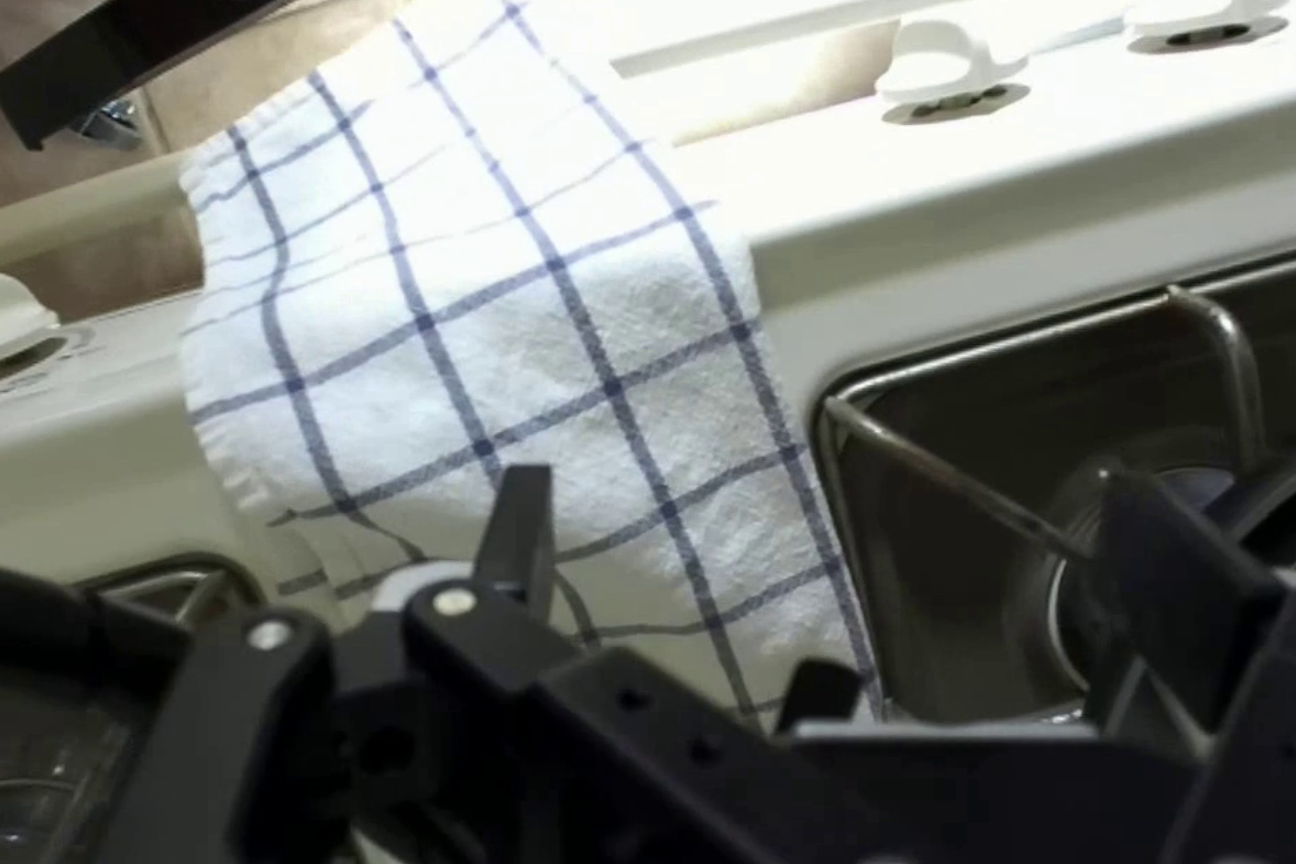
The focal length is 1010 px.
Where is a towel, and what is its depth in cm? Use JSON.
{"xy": [475, 314], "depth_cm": 27.3}
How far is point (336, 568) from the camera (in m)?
0.291
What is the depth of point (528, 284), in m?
0.273
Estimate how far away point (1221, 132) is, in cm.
28.2
